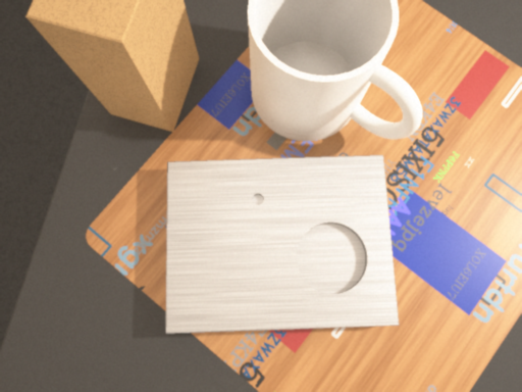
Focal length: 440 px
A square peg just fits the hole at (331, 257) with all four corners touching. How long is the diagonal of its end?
1.7 inches.
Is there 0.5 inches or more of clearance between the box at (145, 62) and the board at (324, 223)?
Yes.
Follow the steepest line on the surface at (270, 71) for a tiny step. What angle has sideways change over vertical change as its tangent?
0°.
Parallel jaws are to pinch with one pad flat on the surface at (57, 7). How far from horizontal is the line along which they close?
90°.
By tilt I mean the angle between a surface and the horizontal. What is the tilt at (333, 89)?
90°.
